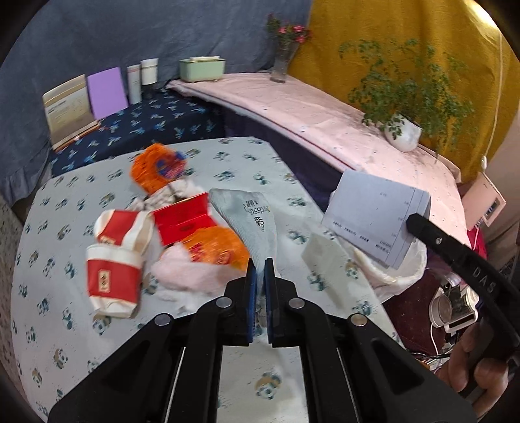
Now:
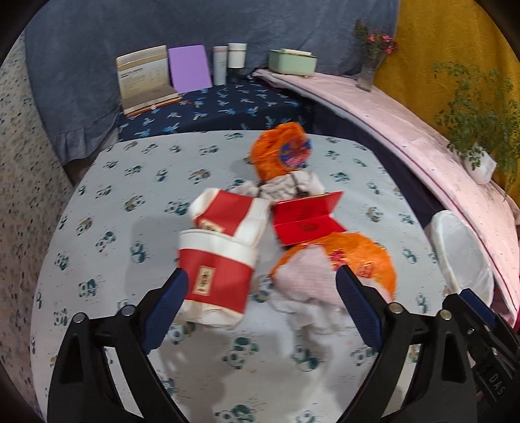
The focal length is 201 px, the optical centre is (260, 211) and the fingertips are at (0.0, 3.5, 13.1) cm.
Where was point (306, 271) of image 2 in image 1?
[170, 264]
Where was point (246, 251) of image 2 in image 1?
[129, 255]
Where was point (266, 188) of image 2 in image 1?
[148, 202]
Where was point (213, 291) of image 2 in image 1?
[111, 288]
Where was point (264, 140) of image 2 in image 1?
[138, 164]
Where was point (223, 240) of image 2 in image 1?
[111, 249]
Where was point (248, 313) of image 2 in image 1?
[143, 304]
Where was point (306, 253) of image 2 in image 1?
[171, 250]
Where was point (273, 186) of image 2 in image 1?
[154, 199]
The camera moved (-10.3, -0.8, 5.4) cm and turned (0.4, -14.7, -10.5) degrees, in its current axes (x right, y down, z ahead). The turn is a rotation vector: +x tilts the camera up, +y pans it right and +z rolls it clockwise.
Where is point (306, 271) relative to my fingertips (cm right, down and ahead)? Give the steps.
In image 1: (170, 264)
Lens distortion: too large to triangulate
Depth by eye ≈ 18.1 cm
Right of the camera ≈ 4.4 cm
Down from the camera ≈ 5.7 cm
Offset = (right, down, depth) - fingertips = (4.4, 5.7, 18.1) - (0.0, 3.5, 13.1) = (4.4, 2.2, 5.0) cm
If I closed now, would that point be between the fingertips? no
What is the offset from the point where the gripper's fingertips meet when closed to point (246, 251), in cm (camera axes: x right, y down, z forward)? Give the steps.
In image 1: (129, 255)
Lens distortion: too large to triangulate
Depth by eye ≈ 19.7 cm
Right of the camera = (x - centre x) × depth / focal length = (246 - 260) × 19.7 / 201 = -1.4 cm
Down from the camera = (y - centre y) × depth / focal length = (251 - 211) × 19.7 / 201 = 3.9 cm
Offset = (right, down, depth) - fingertips = (-1.4, 3.9, 19.7) - (0.0, 3.5, 13.1) = (-1.4, 0.4, 6.6) cm
If I closed now, would that point be between the fingertips? no
